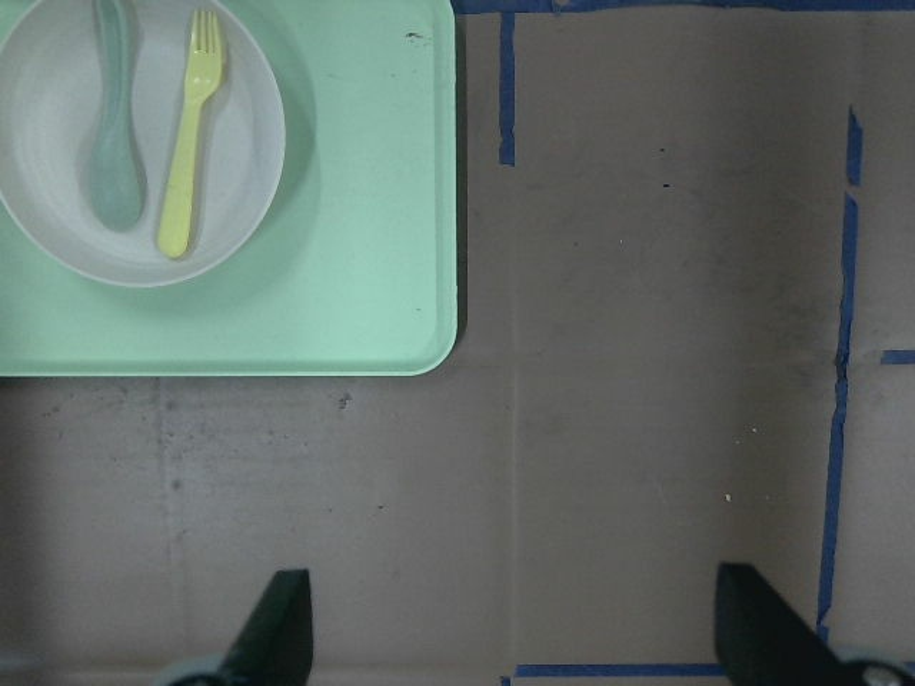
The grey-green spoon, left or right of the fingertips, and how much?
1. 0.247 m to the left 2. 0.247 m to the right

1

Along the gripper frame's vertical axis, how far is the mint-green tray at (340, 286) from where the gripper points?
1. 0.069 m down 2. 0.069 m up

2

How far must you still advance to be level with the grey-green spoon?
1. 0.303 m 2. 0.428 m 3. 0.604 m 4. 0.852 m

1

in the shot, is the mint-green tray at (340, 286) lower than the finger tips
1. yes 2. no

2

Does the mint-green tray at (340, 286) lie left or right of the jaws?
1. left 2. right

1

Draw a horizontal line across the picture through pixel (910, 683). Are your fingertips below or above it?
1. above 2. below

1

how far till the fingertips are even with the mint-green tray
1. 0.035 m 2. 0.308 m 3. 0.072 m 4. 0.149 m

2

